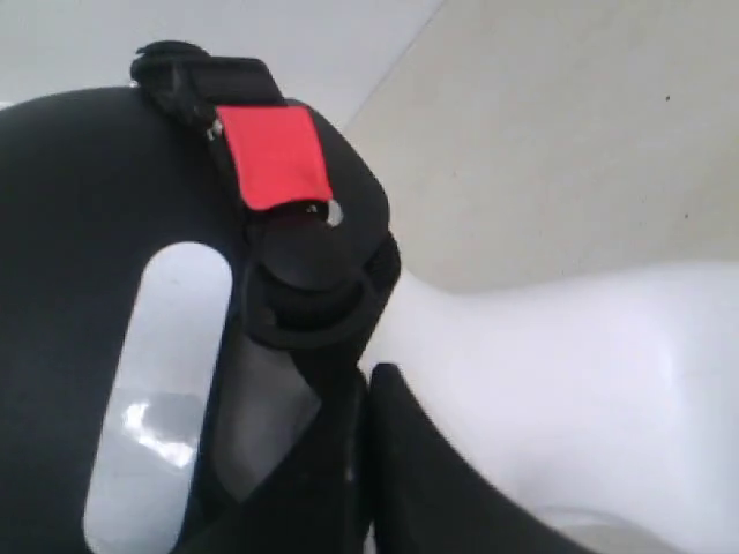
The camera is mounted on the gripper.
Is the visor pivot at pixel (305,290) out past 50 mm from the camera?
yes
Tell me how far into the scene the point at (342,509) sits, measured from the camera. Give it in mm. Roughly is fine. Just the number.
68
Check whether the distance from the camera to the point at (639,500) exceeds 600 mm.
no
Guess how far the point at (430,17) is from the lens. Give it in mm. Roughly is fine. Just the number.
706
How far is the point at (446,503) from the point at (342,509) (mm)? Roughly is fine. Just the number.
13
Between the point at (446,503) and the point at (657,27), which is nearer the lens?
point at (446,503)
